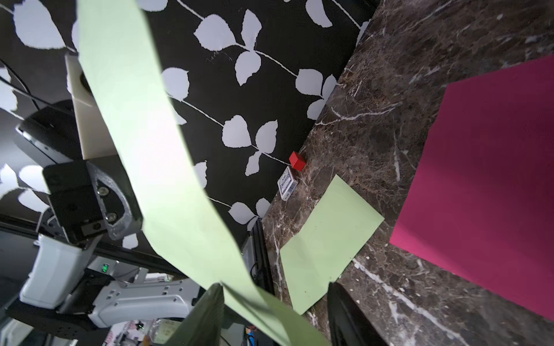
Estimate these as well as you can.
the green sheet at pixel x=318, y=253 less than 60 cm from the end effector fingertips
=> yes
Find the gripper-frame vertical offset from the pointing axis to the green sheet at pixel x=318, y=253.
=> 18.3 cm down
